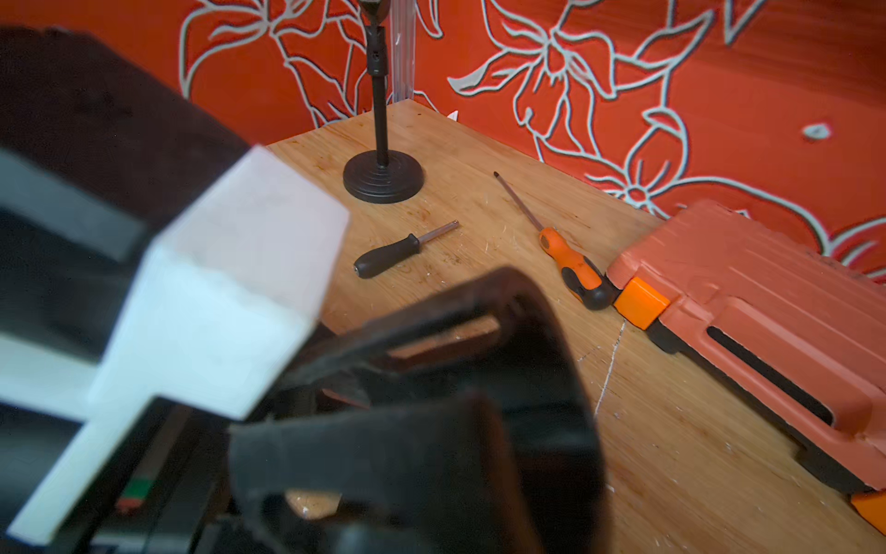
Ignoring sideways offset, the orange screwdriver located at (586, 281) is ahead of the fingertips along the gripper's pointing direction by 0.21 m.
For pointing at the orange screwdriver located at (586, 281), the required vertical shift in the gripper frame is down.
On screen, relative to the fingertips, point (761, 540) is lower.
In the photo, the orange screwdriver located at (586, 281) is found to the right of the gripper.
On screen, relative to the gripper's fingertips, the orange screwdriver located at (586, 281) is higher.
